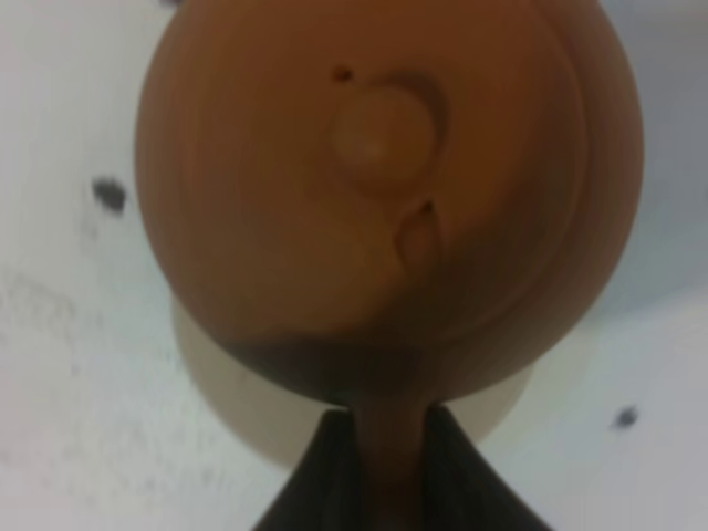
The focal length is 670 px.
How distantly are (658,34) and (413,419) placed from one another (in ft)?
0.500

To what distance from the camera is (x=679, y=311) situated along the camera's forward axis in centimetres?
21.1

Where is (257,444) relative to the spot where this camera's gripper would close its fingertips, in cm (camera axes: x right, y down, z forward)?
(-3.5, 2.9, 10.5)

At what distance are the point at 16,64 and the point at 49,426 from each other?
0.118 m

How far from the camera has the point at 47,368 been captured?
22.6 centimetres

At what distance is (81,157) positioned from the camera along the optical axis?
0.706 feet

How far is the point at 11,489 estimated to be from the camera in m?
0.233

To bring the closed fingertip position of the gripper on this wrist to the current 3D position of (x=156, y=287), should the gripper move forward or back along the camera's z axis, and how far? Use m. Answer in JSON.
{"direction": "forward", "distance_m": 0.100}

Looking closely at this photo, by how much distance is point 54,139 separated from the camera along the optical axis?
0.215 m

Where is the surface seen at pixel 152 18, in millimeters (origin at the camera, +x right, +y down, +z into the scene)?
(-62, -76, 207)

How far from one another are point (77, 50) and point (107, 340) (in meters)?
0.092

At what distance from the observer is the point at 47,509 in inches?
9.17

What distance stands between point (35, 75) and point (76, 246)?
0.178ft

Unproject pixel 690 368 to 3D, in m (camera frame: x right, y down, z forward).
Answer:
(0.105, 0.032, 0.214)

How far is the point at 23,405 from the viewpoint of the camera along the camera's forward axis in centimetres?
22.8

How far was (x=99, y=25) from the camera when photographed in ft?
0.685

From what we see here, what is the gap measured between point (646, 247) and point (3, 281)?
20.5 centimetres

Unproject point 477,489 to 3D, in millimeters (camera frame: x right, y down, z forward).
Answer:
(15, 29, 87)

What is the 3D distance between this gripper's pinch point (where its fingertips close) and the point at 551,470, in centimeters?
12.3

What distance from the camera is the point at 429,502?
0.099 meters

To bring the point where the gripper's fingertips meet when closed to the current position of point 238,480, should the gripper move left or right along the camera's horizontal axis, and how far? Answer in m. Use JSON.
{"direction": "left", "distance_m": 0.042}
